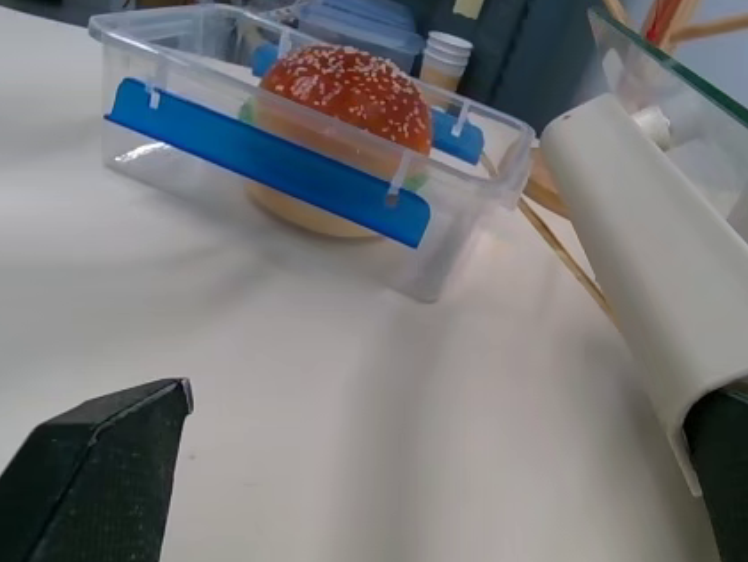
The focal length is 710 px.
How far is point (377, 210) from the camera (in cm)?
29.9
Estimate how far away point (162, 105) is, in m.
0.303
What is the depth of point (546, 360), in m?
0.326
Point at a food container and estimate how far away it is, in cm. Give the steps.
Pixel: (183, 93)
Edge pixels: (104, 69), (478, 221)
Size in the image = √((478 - 104)² + (221 - 69)²) = 404 px
Real size ≈ 17.8 cm
Depth = focal length · real size / size in the image = 710 · 17.8 / 404 = 31.3 cm
